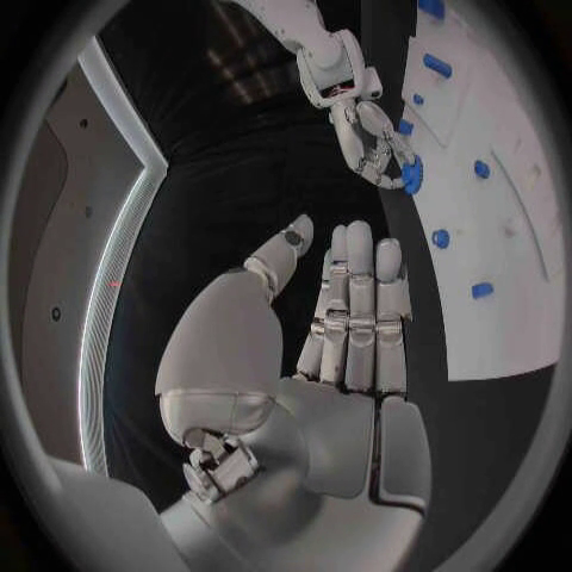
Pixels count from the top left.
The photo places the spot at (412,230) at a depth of 26.9 centimeters.
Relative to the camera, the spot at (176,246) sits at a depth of 87.0 centimeters.
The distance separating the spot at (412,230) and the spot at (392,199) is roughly 12.4 centimeters.
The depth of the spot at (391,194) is 35.3 centimeters.
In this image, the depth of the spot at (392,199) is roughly 35.1 centimeters.
